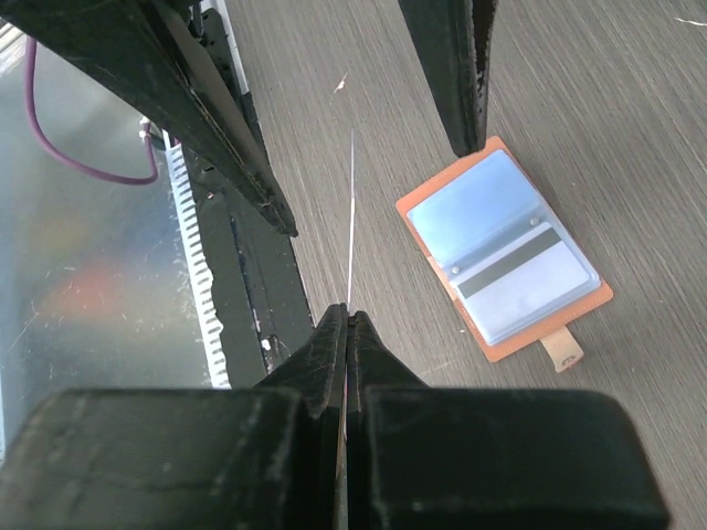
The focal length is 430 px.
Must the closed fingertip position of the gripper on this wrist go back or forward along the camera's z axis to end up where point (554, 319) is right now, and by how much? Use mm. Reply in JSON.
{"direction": "forward", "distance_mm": 177}

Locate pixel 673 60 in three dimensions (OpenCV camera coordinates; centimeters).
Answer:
(24.2, -15.5, 32.5)

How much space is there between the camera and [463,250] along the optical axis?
356 mm

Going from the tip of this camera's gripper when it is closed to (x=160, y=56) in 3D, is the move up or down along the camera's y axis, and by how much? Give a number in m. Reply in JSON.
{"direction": "up", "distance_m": 0.062}

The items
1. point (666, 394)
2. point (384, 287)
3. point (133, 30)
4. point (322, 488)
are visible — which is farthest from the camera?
point (384, 287)

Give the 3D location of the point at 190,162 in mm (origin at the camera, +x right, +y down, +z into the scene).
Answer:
(-189, -117, 495)

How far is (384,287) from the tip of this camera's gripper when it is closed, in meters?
0.239

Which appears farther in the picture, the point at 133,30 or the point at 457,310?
the point at 457,310

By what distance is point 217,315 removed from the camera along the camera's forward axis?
0.449m

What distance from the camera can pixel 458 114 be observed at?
0.131 m

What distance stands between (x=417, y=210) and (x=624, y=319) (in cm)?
17.9

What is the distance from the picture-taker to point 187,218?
1.591 ft

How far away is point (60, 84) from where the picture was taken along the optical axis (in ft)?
2.025

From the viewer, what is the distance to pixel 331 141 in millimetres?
430

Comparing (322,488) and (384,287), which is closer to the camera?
(322,488)

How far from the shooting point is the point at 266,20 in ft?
1.597

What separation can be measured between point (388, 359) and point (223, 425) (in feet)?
0.218

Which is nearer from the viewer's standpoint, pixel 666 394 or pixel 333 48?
pixel 666 394

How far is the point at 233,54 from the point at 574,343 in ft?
1.526

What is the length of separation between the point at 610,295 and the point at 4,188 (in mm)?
784

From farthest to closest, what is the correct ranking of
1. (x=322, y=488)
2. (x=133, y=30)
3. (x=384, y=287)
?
(x=384, y=287), (x=133, y=30), (x=322, y=488)

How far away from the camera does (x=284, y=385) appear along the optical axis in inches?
3.18

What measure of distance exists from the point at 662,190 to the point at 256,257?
354mm

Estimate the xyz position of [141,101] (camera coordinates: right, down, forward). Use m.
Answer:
(-0.048, -0.037, 0.097)

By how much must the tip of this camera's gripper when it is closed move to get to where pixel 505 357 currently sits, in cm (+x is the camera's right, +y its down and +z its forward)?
(12.1, 5.5, 19.0)

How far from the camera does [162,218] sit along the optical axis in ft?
1.639

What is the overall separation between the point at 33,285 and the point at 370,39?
53.3 cm
